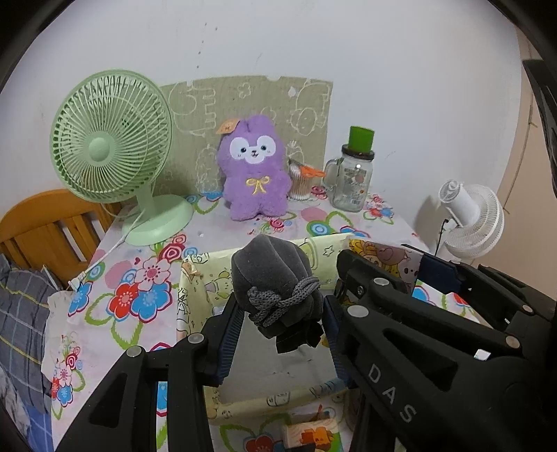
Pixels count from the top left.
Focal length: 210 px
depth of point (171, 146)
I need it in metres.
Its depth is about 0.414 metres.
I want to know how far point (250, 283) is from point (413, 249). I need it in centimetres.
It's about 9.6 centimetres.
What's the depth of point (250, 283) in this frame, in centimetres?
Maybe 10.2 centimetres.
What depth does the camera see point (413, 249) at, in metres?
Around 0.111 metres.
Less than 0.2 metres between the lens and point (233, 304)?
Yes.
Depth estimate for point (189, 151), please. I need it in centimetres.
I'd estimate 43.4 centimetres.
